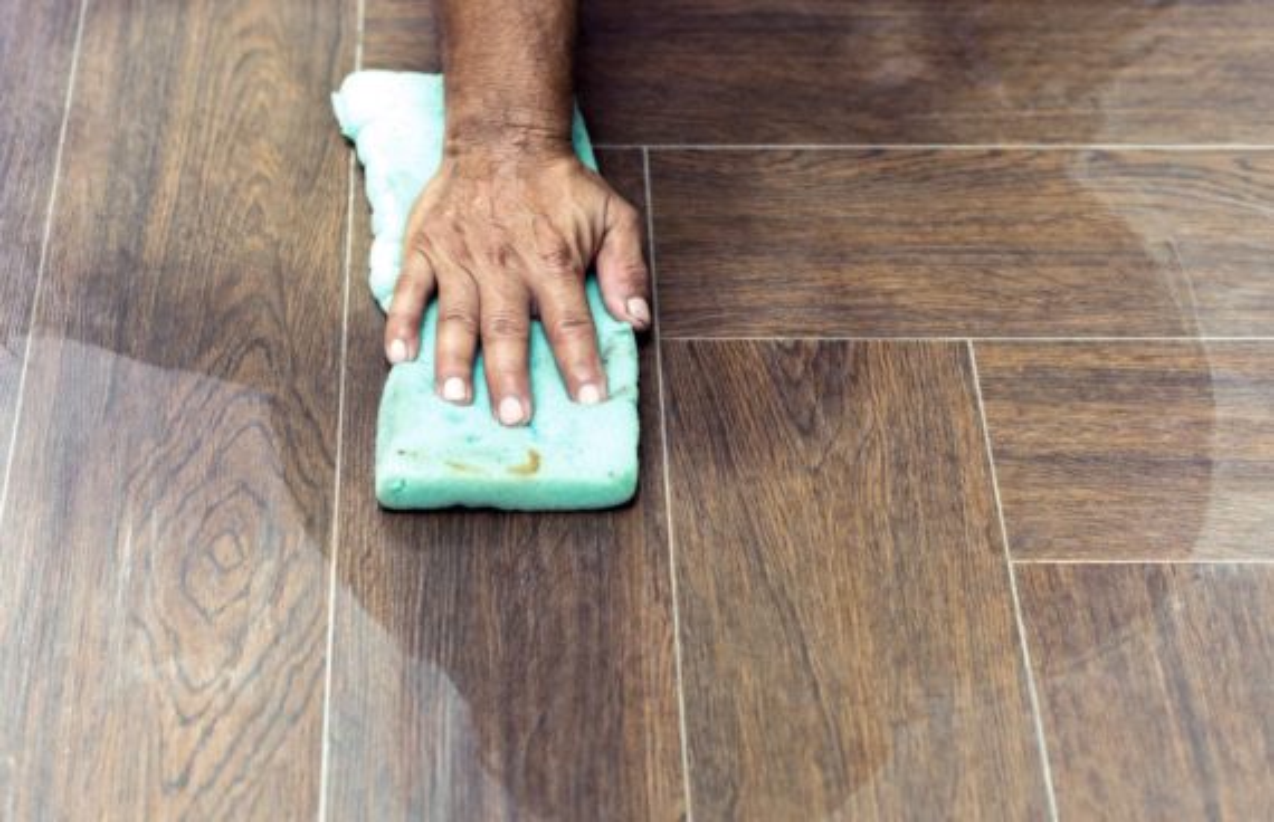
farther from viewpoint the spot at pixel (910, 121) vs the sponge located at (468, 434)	spot at pixel (910, 121)
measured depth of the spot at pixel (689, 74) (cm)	129.6
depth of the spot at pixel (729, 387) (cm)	116.7
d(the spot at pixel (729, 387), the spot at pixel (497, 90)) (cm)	22.2
